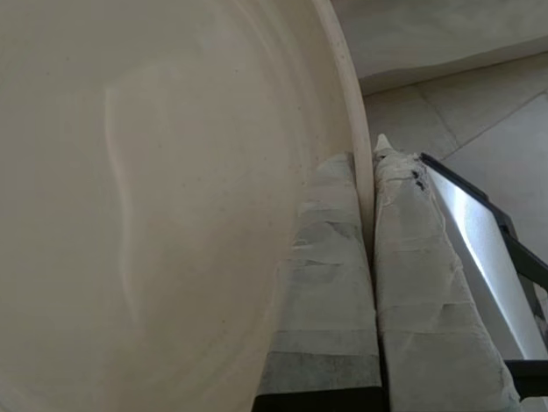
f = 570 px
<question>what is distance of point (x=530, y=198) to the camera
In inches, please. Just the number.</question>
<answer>40.8</answer>
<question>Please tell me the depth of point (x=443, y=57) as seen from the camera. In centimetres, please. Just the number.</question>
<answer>77.3</answer>
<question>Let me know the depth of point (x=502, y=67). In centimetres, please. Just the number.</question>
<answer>104.3</answer>
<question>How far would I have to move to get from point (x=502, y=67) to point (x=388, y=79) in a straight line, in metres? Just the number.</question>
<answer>0.242</answer>
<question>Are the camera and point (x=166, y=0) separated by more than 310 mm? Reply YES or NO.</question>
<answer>NO</answer>
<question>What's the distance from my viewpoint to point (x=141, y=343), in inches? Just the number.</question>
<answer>7.8</answer>
